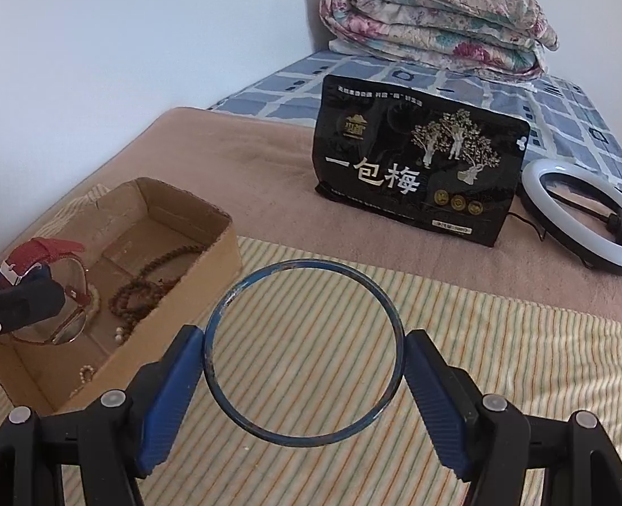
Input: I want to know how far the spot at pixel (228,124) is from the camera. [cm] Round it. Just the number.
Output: 58
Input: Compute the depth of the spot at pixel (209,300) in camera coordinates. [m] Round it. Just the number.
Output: 0.31
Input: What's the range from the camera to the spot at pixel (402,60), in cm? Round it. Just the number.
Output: 93
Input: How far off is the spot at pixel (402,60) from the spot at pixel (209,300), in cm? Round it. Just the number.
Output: 97
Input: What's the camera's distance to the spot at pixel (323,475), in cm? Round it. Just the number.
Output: 21
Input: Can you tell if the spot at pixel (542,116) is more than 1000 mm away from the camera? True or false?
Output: false
